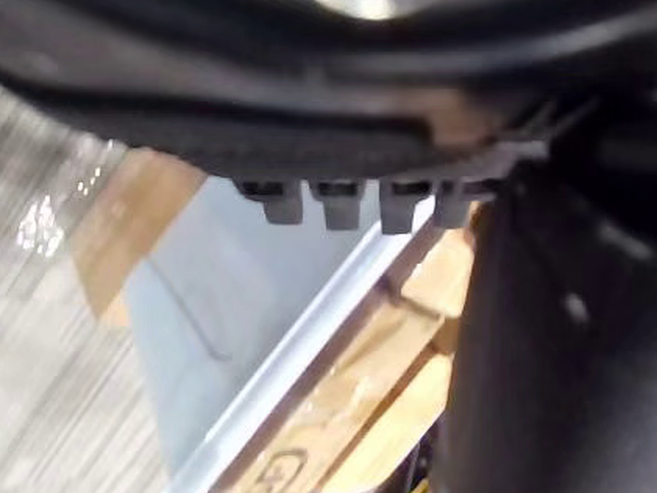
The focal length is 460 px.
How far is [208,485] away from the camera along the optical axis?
1.360 feet

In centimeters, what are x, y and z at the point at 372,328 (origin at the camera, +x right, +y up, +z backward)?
(4.0, -7.5, -41.8)

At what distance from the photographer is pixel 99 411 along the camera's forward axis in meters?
1.255

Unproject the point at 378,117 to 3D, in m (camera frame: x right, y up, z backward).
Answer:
(0.006, 0.015, -0.055)

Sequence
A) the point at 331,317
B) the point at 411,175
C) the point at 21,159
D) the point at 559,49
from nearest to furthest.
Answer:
the point at 559,49, the point at 411,175, the point at 331,317, the point at 21,159

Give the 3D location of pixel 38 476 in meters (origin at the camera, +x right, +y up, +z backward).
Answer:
(-0.748, -0.599, -1.290)

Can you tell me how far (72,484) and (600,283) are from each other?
5.605ft

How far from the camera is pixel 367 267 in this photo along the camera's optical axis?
36.6 centimetres

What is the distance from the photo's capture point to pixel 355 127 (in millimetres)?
57

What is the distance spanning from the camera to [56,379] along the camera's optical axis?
109.3 cm

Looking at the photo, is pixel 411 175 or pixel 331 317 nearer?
pixel 411 175

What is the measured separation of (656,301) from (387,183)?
63 mm

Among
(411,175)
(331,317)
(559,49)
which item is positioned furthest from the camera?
(331,317)

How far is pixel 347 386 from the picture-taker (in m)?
0.444

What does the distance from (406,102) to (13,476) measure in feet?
5.023

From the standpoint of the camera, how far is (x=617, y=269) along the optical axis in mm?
41

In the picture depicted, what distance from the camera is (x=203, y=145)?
6.5cm

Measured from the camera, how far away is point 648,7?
0.042m

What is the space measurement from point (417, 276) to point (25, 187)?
2.196 feet

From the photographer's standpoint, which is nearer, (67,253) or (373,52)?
(373,52)

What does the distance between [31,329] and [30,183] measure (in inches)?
13.30

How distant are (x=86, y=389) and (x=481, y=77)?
131.3cm
